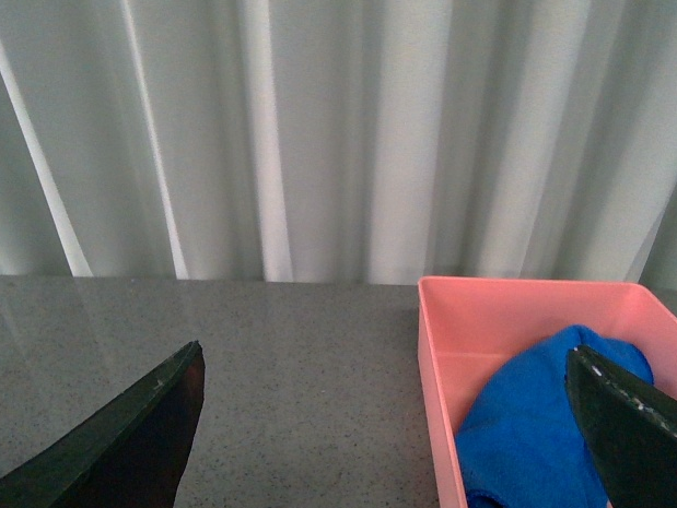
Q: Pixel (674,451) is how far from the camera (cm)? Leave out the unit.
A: 6.9
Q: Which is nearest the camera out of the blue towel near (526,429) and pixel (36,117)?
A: blue towel near (526,429)
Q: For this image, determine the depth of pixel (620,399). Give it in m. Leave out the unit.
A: 0.080
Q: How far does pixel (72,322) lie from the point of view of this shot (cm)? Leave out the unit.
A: 58.3
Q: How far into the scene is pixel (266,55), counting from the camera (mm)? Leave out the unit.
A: 500
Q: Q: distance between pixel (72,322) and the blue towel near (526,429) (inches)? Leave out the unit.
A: 22.2
